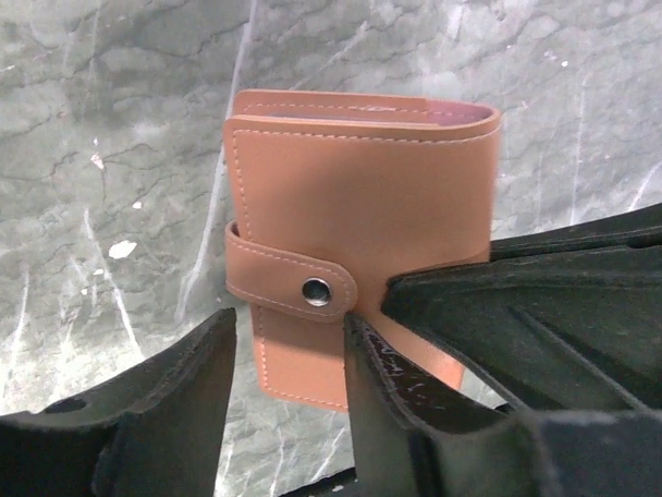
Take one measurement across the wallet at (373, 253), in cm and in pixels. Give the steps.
Actual size ≈ 7.8 cm
Opposite edges: (225, 246), (488, 259)
Size in the image = √((488 − 225)² + (259 − 246)²) = 263 px
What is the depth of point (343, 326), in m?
0.147
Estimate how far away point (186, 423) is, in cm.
9.1
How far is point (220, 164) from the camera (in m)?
0.154
